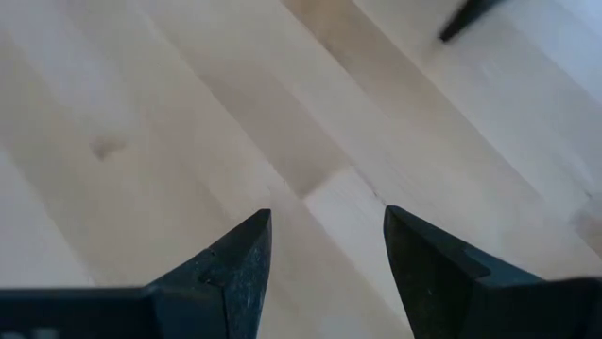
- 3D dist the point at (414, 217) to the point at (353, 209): 12.3 centimetres
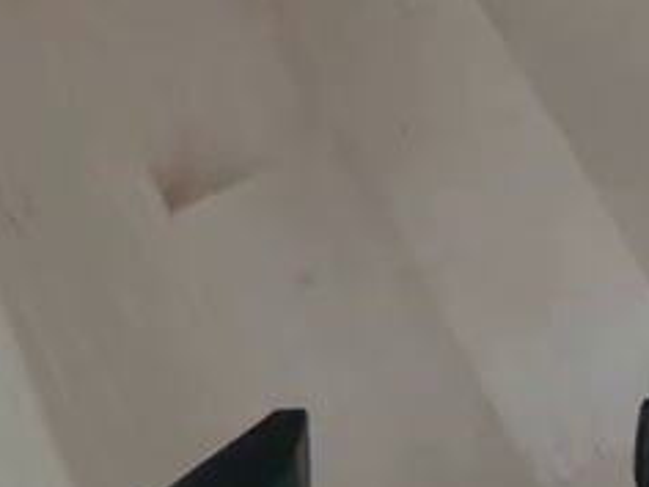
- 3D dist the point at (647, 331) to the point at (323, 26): 11.0 centimetres
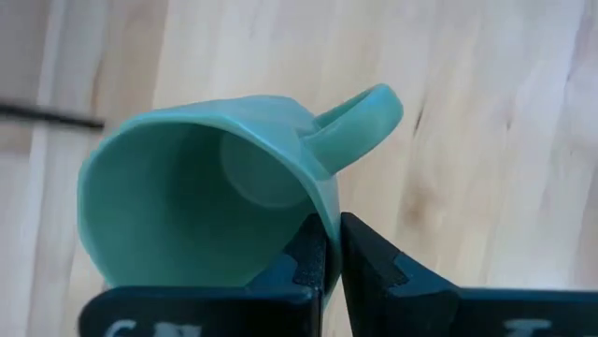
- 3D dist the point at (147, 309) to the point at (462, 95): 31.1 centimetres
